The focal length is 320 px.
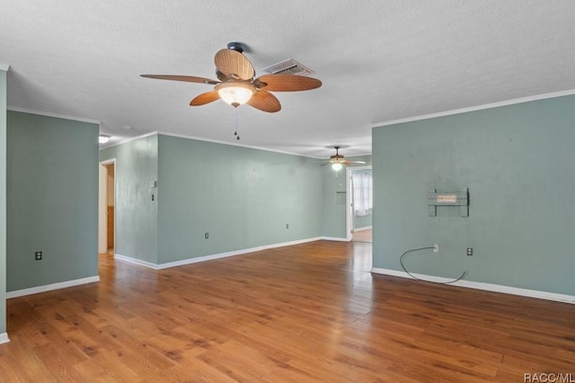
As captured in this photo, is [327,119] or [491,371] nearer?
[491,371]

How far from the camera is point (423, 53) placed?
2.63 meters

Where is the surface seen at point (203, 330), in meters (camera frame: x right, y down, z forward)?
(-0.79, 1.31, 3.05)

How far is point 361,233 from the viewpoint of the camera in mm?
10519

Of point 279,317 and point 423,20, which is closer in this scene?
point 423,20

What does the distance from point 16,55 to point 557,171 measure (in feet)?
18.3

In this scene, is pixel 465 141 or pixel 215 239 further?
pixel 215 239

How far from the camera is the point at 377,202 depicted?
519cm

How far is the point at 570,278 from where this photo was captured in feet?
11.9

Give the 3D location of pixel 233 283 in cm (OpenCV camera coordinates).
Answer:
(-77, 133, 468)

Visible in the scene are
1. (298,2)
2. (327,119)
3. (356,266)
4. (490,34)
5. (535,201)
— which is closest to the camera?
(298,2)

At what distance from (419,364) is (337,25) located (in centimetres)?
249

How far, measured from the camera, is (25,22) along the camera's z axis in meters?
2.17

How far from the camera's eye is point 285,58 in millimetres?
2672

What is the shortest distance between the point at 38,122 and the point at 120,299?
2.71 meters

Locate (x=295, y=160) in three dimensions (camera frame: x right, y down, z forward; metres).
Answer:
(0.23, -0.83, 8.61)

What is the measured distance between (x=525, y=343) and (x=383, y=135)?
3.34m

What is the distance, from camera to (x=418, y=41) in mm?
2436

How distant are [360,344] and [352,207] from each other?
6576mm

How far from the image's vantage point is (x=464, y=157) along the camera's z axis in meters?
4.41

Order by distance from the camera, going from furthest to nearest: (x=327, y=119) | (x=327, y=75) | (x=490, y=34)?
(x=327, y=119)
(x=327, y=75)
(x=490, y=34)

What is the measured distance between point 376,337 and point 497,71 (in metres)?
2.72

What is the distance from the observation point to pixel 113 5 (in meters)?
1.98
